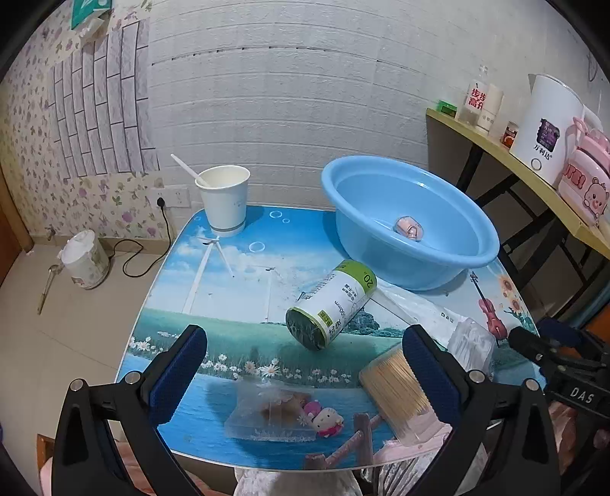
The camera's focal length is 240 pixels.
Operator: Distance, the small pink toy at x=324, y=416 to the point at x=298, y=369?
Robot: 5.4 centimeters
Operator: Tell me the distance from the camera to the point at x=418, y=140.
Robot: 62.9 centimeters
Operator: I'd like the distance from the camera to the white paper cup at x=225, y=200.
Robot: 27.1 centimeters
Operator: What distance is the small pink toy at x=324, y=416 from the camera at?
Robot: 15.2 centimeters
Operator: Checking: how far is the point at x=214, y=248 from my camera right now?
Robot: 29.8 centimeters
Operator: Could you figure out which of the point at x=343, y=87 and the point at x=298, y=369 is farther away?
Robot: The point at x=343, y=87
